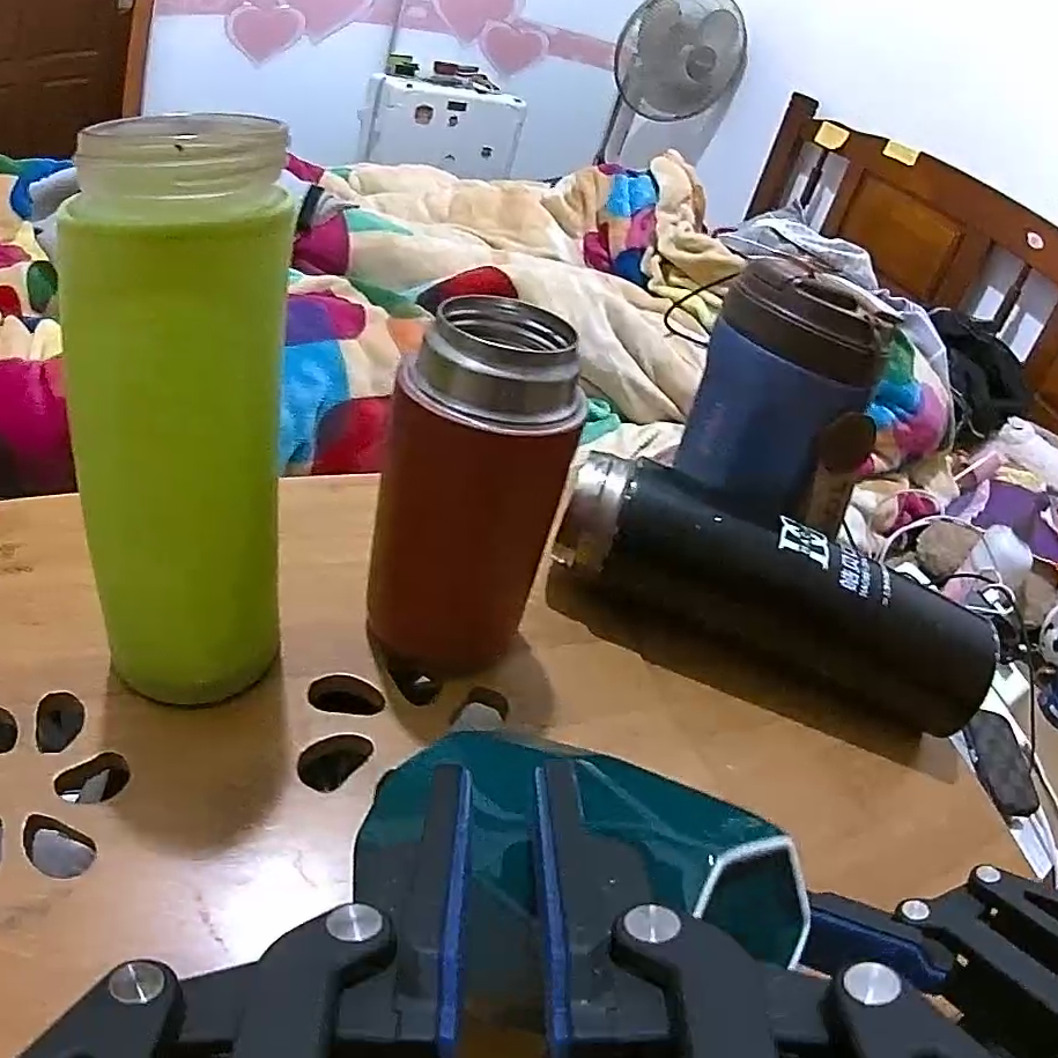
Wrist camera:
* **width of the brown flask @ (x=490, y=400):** 5.5 centimetres
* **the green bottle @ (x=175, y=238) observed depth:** 12.5 centimetres
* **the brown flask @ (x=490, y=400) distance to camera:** 19.0 centimetres
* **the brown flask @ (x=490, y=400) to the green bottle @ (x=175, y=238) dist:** 9.5 centimetres
